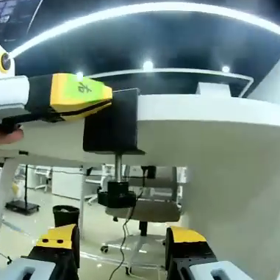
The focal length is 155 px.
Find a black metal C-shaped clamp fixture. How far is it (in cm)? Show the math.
Location: (111, 133)
Endpoints: (110, 106), (118, 207)
Size in pixels = sqrt((118 - 110)^2 + (207 - 106)^2) = 101 px
Actual size: about 9.0 cm
Distance from the camera = focal length * actual size / size in pixels = 155 * 9.0 / 101 = 13.8 cm
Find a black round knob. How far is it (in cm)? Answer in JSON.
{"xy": [117, 193], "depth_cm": 13.9}
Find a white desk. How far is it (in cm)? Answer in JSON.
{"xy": [228, 111], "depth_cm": 10.8}
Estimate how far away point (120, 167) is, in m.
0.148
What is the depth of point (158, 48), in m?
2.425
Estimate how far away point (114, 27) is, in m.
1.981
